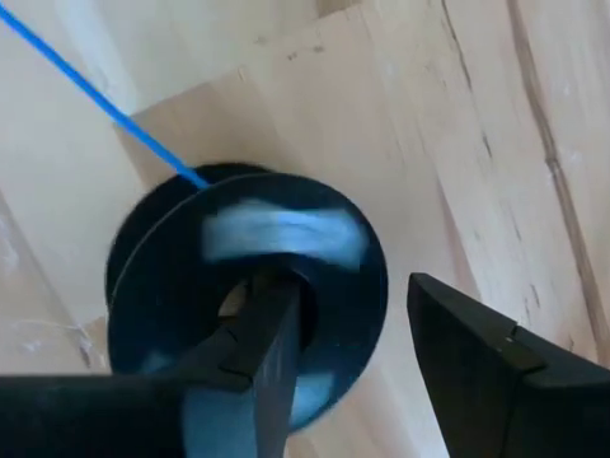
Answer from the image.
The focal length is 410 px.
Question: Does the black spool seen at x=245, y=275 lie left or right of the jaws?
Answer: That's left.

